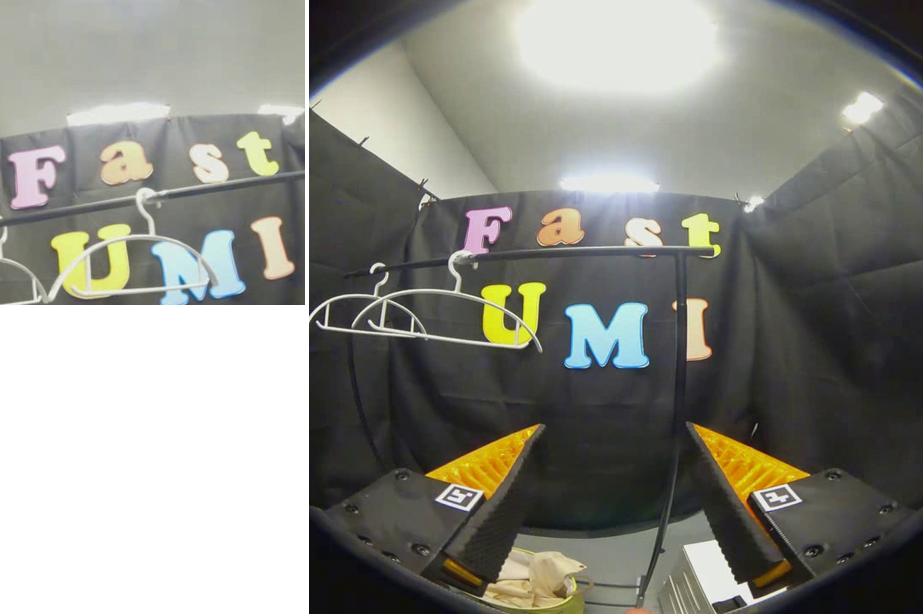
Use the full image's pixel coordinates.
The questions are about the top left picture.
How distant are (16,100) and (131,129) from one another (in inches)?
66.85

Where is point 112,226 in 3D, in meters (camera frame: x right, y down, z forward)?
(-0.159, 0.343, 1.167)

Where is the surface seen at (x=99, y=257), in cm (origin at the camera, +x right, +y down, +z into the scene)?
(-19.7, 46.1, 107.2)

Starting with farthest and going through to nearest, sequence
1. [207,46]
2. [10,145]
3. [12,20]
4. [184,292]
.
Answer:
[207,46] → [12,20] → [10,145] → [184,292]

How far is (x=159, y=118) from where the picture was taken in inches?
61.25

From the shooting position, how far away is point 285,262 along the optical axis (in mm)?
1079

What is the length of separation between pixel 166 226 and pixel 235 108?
2.264 meters

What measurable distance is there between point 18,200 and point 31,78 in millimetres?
1692

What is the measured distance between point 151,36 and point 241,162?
1.510 m

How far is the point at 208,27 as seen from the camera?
2.230 m

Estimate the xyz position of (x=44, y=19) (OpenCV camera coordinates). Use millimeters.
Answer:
(-714, -1217, 1982)

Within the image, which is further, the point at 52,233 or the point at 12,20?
the point at 12,20

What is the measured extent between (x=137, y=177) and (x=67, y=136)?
17.52 inches

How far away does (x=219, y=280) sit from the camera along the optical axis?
3.406 feet

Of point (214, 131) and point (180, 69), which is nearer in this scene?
point (214, 131)

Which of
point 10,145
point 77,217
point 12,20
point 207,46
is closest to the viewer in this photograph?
point 77,217

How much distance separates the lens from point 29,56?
2.267m

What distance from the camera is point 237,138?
4.833 ft

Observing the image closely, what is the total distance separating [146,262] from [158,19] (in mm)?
2002

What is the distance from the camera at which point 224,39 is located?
2341mm

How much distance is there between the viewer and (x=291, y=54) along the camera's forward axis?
2419mm

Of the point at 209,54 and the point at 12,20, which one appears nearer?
the point at 12,20

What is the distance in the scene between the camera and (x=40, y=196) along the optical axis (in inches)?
49.04
